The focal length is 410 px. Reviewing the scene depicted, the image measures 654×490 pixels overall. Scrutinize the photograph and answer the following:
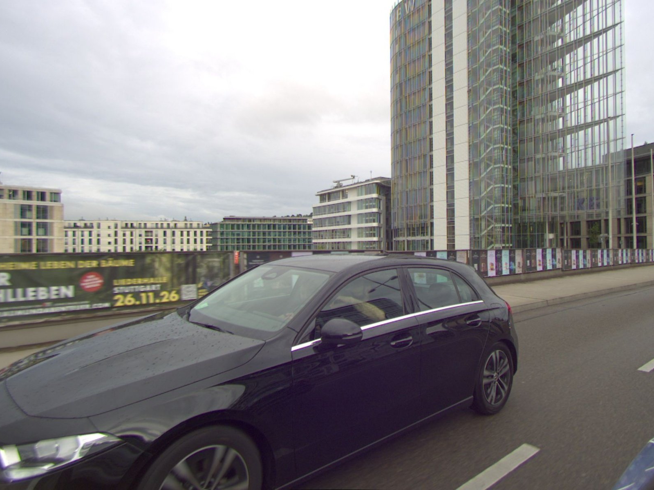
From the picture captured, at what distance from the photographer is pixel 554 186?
76.2 m

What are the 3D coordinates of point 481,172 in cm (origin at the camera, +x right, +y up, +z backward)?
(3026, 1381, -7865)

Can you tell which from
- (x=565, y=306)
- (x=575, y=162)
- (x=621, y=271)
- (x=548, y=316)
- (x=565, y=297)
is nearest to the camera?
(x=548, y=316)

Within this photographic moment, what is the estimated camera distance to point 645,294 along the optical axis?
12.2 m

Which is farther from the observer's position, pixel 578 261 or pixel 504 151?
pixel 504 151

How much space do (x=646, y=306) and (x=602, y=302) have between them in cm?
91

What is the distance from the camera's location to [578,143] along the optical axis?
69.6 m

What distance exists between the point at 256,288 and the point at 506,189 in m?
80.1

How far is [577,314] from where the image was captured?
28.3 ft

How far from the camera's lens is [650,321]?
7.97m

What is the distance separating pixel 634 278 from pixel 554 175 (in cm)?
6872

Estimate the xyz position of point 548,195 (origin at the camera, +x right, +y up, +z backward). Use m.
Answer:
(41.14, 8.86, -74.28)

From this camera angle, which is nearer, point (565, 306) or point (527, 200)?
point (565, 306)

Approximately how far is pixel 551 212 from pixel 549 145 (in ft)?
39.2

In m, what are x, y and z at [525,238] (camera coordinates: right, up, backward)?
(38.86, 1.24, -78.77)

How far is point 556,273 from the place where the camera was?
16990 millimetres

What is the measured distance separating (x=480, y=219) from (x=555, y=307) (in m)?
73.4

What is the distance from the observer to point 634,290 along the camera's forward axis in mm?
13336

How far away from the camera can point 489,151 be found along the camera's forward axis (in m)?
77.7

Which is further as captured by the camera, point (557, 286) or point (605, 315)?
point (557, 286)

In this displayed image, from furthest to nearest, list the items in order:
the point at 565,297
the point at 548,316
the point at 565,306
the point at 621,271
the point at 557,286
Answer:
1. the point at 621,271
2. the point at 557,286
3. the point at 565,297
4. the point at 565,306
5. the point at 548,316

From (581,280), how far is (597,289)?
3021 mm

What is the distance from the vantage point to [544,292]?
37.2ft
